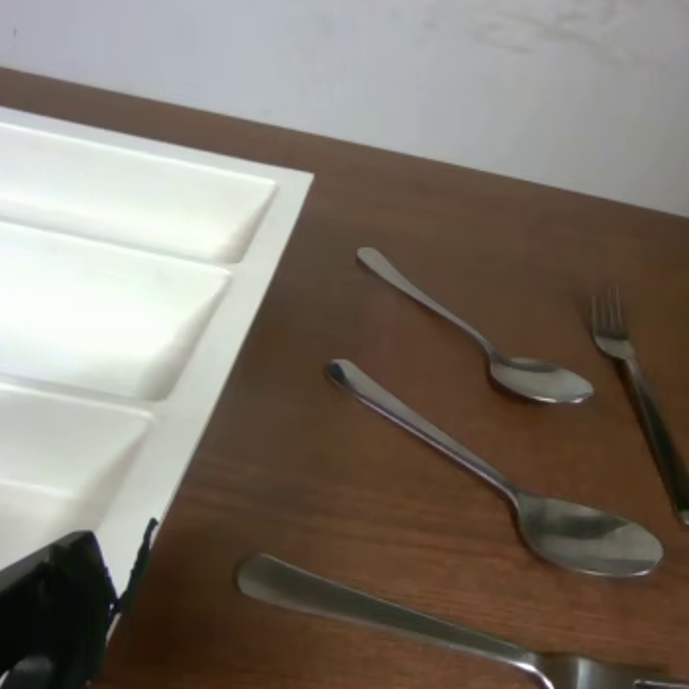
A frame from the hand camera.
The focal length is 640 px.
Sideways move to line up with the metal fork at [611, 338], please. Tell me briefly.
Looks like 13.2 centimetres to the right.
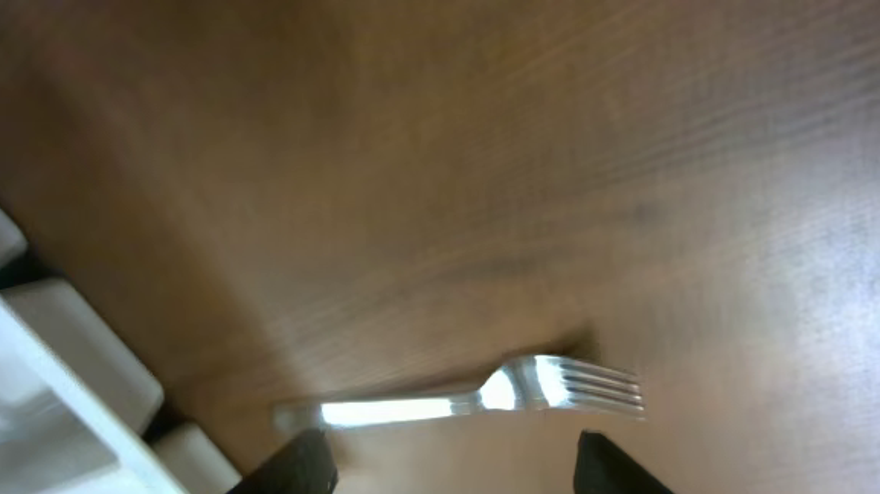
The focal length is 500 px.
Sideways move to line up with the metal fork at [539, 381], please. Tell me briefly.
Looks like 4.0 centimetres to the right.
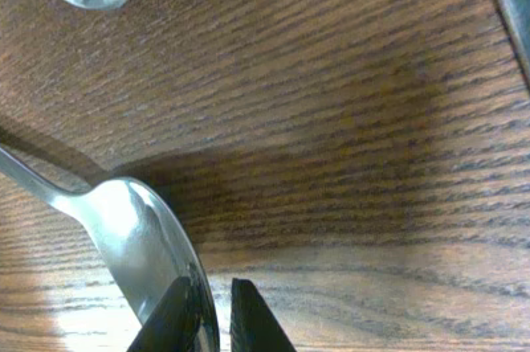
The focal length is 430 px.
Sideways move to line up with the spoon at [126, 217], please. Tell me briefly.
Looks like 2.5 centimetres to the left.
